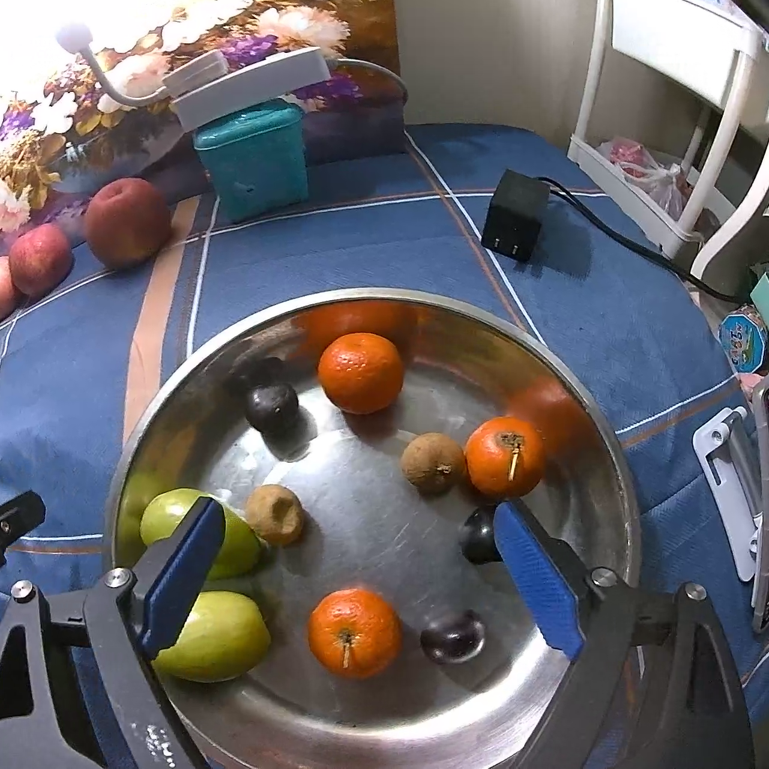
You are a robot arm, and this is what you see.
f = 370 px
Is the claim 'the black power adapter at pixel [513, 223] is not on the left side of the photo' correct?
yes
To shove the black power adapter toward the middle of the image, which side of it do you press on, left or right?
right
Considering only the orange at pixel [353, 627] and the black power adapter, is the orange at pixel [353, 627] in the background or the foreground?
the foreground
